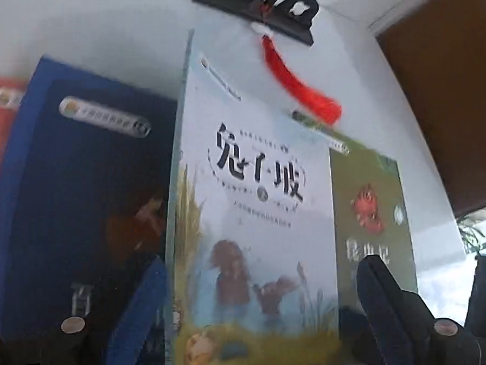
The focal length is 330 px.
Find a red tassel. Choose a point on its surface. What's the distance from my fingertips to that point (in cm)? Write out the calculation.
Where the fingertips would meet: at (259, 259), depth ≈ 13.1 cm
Red tassel: at (297, 82), depth ≈ 32.4 cm
Ahead = object depth - fingertip depth = 32.4 - 13.1 = 19.3 cm
Right of the fingertips ≈ 3.7 cm
Down from the fingertips ≈ -12.4 cm
Straight-line distance = sqrt(ahead^2 + right^2 + down^2) = sqrt(19.3^2 + 3.7^2 + (-12.4)^2) = 23.2 cm
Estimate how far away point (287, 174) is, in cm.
24.3
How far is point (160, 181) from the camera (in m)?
0.185
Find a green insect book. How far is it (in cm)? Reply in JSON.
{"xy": [373, 212], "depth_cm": 32.1}
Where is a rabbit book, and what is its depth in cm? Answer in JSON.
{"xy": [259, 223], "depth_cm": 20.9}
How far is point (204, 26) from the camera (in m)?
0.285
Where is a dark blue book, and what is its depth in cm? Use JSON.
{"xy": [85, 190], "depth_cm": 15.6}
